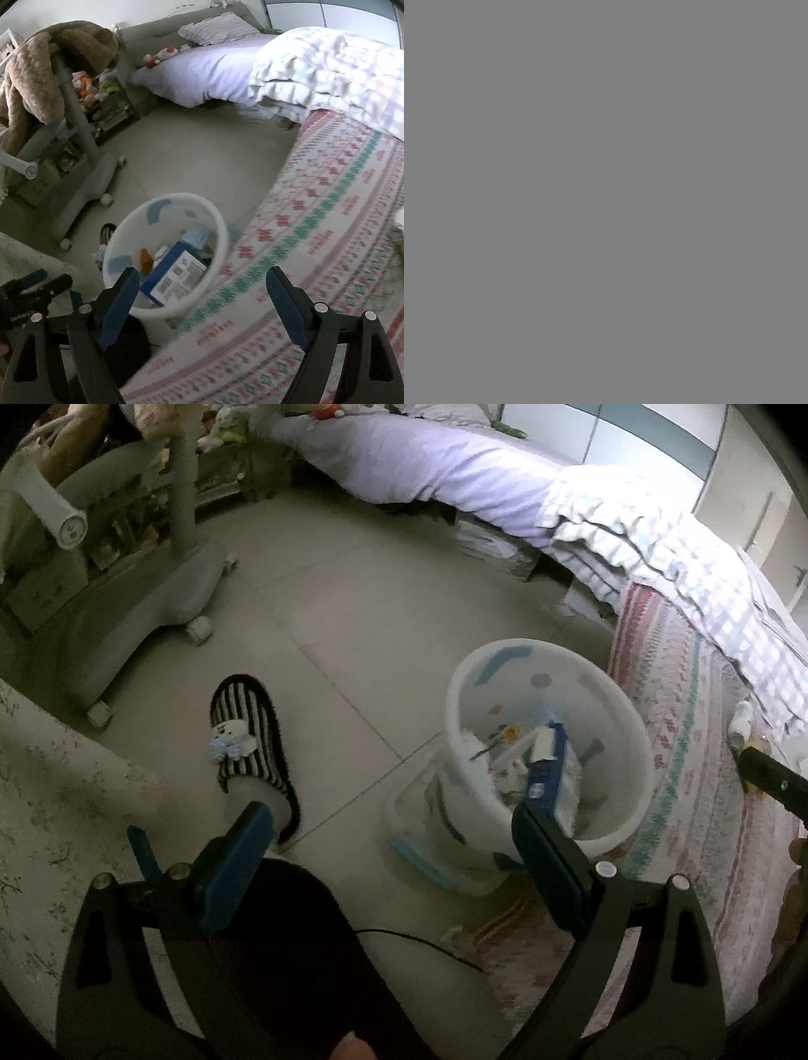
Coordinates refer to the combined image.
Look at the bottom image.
From where the picture was taken, the point at column 189, row 625 is about 0.554 meters away.
The vector from the point at column 189, row 625 to the point at column 153, row 865 has a length of 0.491 meters.
In the comparison between the white trash bin at column 627, row 727 and the point at column 407, row 828, the closer to the camera is the white trash bin at column 627, row 727.
Straight-line distance, the tiled floor at column 353, row 616 to the point at column 407, row 828: 0.499 meters.
Looking at the striped slipper at column 252, row 743 and the tiled floor at column 353, row 616, the camera sits closer to the striped slipper.
The point at column 127, row 735 lies at roughly 0.461 meters from the camera.
From the look of it, the point at column 153, row 865 is 0.343 meters from the camera.
